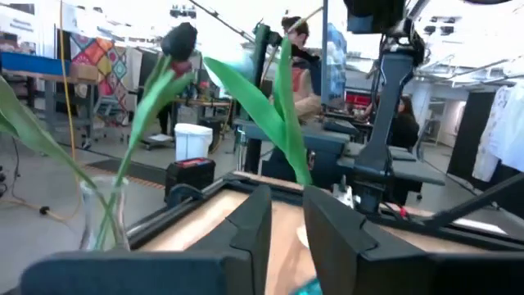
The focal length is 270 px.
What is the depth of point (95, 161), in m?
3.227
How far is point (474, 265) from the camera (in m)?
0.035
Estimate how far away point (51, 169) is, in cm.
284.9
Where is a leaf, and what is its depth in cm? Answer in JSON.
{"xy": [242, 90], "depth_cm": 17.8}
